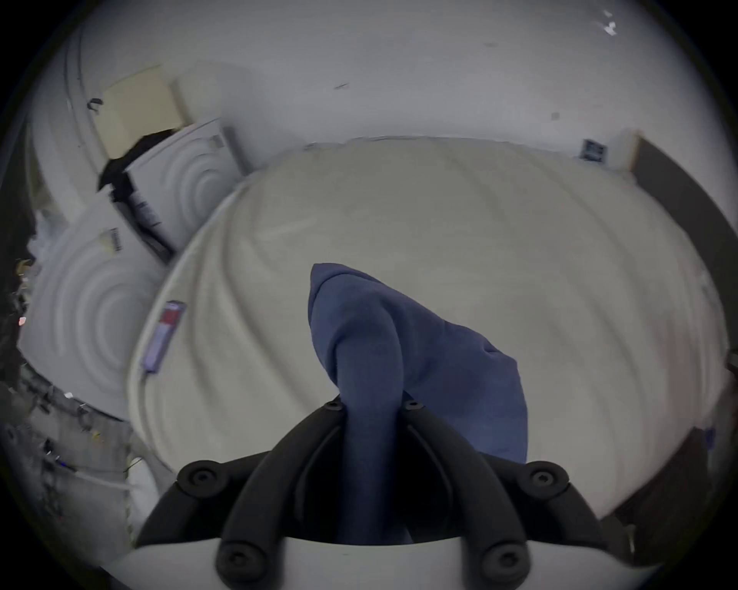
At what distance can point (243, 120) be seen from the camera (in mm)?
737

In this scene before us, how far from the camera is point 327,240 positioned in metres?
0.374

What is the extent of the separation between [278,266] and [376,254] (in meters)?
0.173

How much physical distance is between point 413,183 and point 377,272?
0.911 ft

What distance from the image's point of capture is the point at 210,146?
0.649 m

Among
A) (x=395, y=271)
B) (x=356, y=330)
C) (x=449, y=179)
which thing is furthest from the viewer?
(x=449, y=179)

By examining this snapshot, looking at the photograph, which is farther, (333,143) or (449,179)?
(333,143)

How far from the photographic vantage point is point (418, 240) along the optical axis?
33.8 cm

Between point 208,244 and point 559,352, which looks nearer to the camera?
point 559,352

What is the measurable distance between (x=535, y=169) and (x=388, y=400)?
0.759 meters

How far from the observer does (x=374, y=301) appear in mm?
110

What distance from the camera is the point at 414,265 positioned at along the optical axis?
12.23 inches

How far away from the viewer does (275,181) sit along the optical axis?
2.001ft

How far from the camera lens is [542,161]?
0.506 meters

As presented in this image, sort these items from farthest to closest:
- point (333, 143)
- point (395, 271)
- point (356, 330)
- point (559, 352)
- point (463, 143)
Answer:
1. point (333, 143)
2. point (463, 143)
3. point (395, 271)
4. point (559, 352)
5. point (356, 330)

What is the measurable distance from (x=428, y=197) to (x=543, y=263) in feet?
0.833

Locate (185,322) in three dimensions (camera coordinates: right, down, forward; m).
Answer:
(-0.362, 0.052, 0.332)

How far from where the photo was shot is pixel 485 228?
33.0 centimetres

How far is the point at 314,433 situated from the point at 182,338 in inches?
16.10

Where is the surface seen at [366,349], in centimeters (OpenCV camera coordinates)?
(-0.1, 2.5, 9.8)

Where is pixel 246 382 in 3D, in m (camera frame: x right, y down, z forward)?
(-0.167, 0.118, 0.252)

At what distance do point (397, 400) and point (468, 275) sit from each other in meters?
0.244

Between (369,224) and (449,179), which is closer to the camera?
(369,224)
